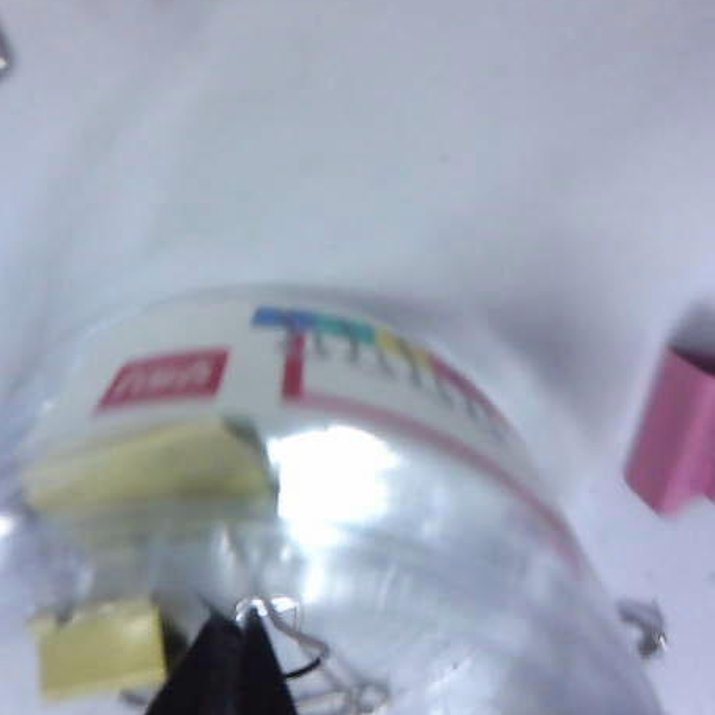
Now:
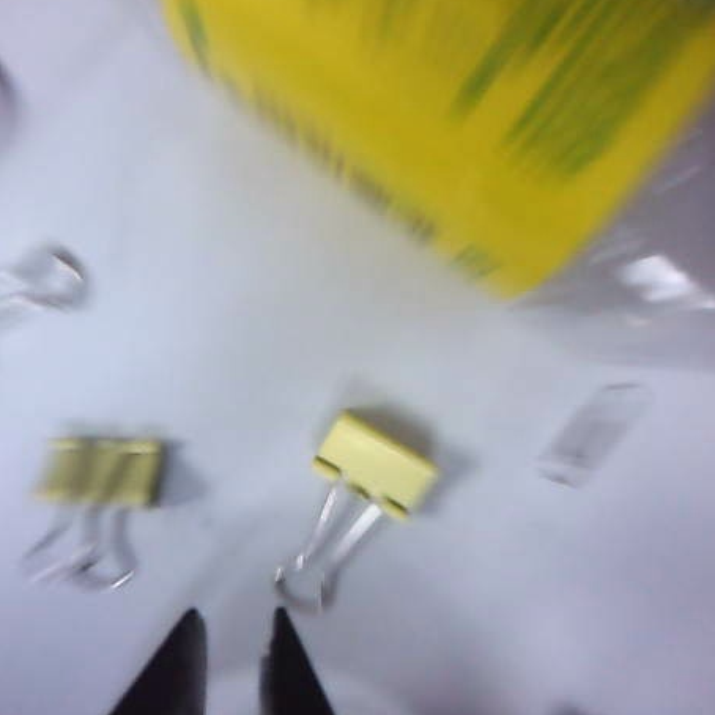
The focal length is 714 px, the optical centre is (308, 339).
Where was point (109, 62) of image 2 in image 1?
out of view
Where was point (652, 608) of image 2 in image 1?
out of view
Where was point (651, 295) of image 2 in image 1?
out of view
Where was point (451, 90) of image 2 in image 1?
out of view
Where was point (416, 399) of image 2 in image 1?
out of view
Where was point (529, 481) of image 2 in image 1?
out of view
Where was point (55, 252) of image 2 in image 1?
out of view
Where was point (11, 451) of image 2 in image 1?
out of view
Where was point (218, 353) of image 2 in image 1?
out of view
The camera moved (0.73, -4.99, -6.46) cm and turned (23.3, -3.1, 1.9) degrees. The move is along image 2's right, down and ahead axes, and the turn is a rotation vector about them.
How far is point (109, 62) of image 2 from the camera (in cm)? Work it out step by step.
Match in image 1: out of view, so can't triangulate
Depth by eye ≈ 17.1 cm
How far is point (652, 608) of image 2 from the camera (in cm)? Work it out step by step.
Match in image 1: out of view, so can't triangulate
Depth by eye ≈ 17.1 cm
